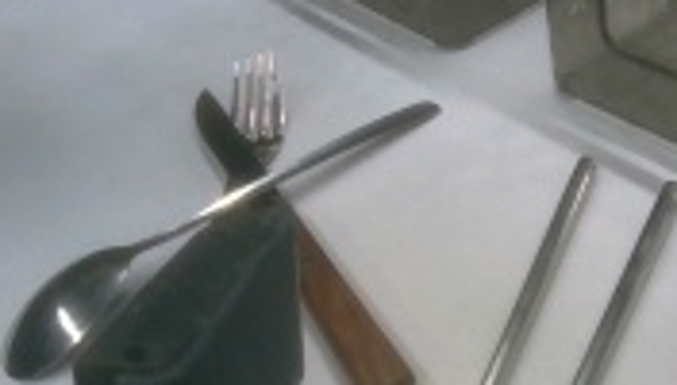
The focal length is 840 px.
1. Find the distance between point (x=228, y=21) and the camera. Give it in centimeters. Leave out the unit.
45.2
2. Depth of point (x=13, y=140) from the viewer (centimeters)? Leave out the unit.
40.4
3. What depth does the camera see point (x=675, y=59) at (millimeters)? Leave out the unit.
283
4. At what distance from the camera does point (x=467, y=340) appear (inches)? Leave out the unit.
9.7
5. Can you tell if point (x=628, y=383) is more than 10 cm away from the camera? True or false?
true
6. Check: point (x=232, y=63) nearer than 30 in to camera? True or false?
true
